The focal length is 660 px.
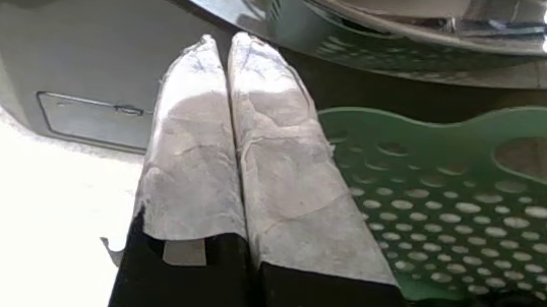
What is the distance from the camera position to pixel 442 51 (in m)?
0.398

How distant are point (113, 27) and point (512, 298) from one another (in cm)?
45.8

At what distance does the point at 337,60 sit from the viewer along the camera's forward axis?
16.52 inches

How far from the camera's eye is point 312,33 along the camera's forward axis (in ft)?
1.282

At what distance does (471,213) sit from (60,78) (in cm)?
33.0

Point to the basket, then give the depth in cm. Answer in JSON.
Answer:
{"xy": [535, 204], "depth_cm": 50.8}

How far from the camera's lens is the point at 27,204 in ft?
2.126

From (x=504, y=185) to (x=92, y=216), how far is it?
1.254ft

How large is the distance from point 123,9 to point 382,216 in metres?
0.273

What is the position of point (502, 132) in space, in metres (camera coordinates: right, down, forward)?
(0.130, -0.013, 0.407)

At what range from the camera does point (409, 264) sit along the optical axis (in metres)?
0.636

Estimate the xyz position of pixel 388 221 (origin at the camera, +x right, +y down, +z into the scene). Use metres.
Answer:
(0.090, 0.052, 0.559)

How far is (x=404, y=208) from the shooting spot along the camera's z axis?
53.7 cm

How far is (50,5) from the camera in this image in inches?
15.60

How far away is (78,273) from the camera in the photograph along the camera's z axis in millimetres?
641
